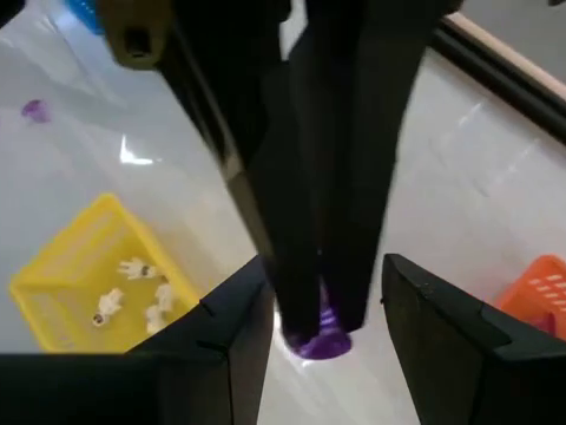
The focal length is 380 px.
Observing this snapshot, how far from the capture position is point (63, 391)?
0.115 feet

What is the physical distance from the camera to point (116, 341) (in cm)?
34.0

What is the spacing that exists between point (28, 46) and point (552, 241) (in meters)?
0.553

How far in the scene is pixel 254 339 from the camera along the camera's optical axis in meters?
0.076

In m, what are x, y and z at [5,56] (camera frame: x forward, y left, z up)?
(0.438, 0.310, 0.175)

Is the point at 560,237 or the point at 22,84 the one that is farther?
the point at 22,84

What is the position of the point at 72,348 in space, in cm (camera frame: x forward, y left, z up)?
(31.2, 16.7, -10.8)

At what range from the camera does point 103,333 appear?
341mm

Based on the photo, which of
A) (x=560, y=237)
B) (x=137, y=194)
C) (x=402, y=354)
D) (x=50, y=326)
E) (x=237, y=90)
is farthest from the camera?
(x=137, y=194)

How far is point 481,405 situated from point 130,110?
1.314 ft

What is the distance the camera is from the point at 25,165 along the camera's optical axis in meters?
0.403

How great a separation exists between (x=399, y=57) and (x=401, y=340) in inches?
2.50

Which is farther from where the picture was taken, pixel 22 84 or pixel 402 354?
pixel 22 84

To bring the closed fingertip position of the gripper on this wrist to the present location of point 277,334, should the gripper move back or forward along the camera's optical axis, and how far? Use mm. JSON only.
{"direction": "forward", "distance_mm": 209}

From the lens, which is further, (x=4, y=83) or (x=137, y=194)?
(x=4, y=83)

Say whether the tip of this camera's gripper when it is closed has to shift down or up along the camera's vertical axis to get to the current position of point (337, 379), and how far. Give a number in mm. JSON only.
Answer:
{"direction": "down", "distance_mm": 114}

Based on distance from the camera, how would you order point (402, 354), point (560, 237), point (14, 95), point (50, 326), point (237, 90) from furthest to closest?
point (14, 95), point (50, 326), point (560, 237), point (402, 354), point (237, 90)

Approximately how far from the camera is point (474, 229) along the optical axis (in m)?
0.300

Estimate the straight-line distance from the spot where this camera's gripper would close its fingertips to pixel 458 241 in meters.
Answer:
0.230

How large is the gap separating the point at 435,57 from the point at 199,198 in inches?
9.74

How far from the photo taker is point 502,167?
0.999 feet

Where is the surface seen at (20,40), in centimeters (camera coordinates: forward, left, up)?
(43.8, 29.4, 19.2)

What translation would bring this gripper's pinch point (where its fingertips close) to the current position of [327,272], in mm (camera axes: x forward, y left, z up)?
(-34, 7, 6)

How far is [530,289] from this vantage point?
27.9cm

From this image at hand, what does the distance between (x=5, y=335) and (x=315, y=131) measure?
41.5cm

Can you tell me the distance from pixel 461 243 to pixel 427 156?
78mm

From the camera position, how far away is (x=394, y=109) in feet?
0.230
